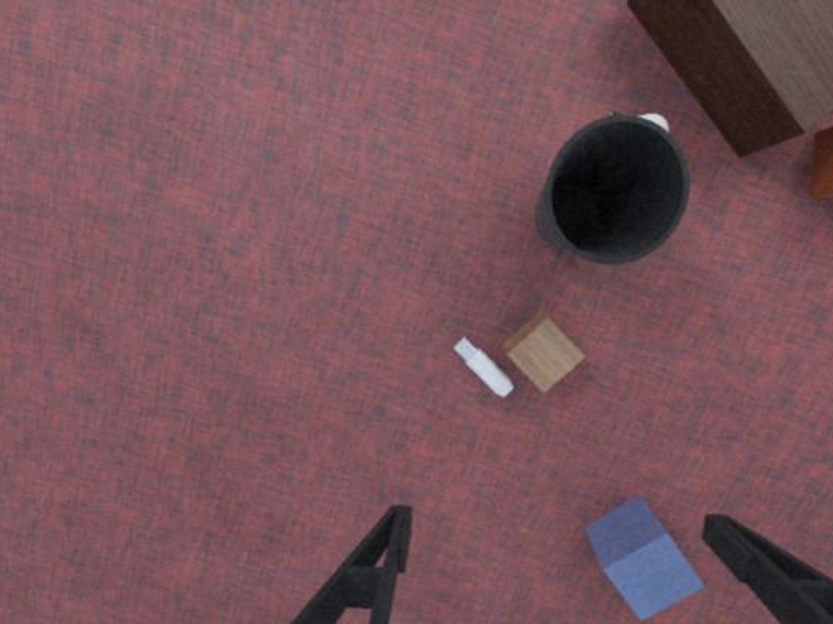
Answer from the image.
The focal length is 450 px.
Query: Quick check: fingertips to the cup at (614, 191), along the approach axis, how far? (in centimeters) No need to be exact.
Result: 20 cm more.
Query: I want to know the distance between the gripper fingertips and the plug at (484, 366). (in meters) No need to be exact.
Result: approx 0.23 m
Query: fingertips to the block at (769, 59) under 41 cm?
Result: yes
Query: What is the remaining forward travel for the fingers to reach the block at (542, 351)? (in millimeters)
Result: Around 202 mm forward.
